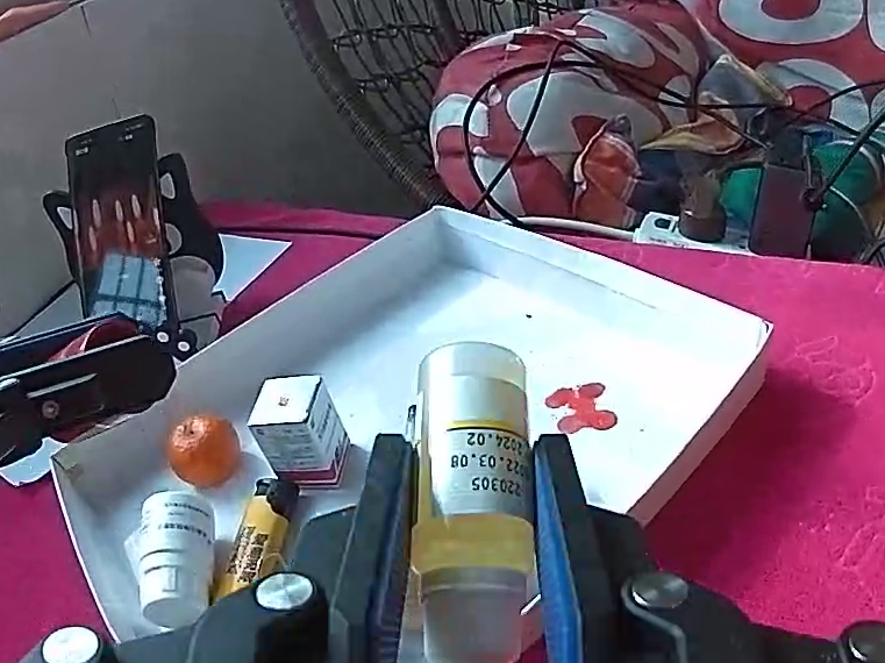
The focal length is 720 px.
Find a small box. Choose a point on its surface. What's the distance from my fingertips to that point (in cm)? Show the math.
Where the fingertips would meet: at (475, 464), depth ≈ 12.9 cm
Small box: at (299, 433), depth ≈ 32.3 cm
Forward = object depth - fingertip depth = 32.3 - 12.9 = 19.4 cm
Right of the fingertips ≈ -8.0 cm
Down from the fingertips ≈ 4.1 cm
Straight-line distance = √(forward² + right² + down²) = √(19.4² + (-8.0)² + 4.1²) = 21.4 cm
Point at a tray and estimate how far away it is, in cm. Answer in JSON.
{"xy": [673, 354], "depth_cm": 37.0}
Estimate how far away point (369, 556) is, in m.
0.085
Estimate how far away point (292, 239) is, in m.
0.580
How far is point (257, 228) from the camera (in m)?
0.605
